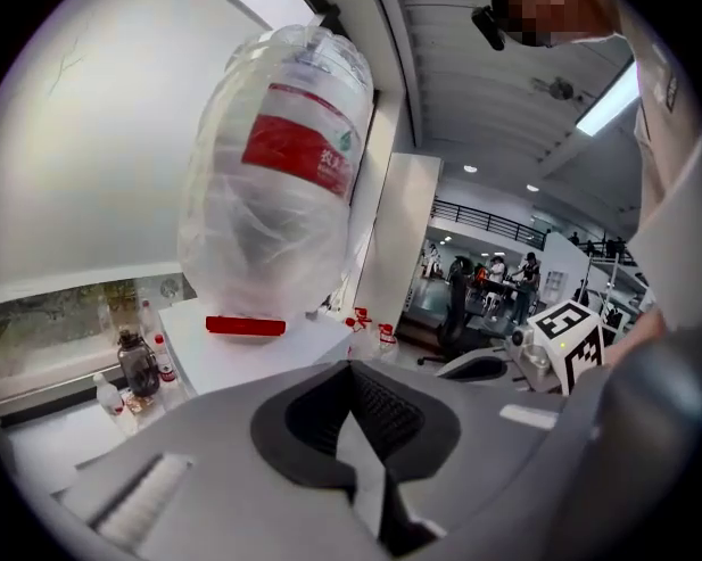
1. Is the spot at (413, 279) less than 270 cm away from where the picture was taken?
Yep
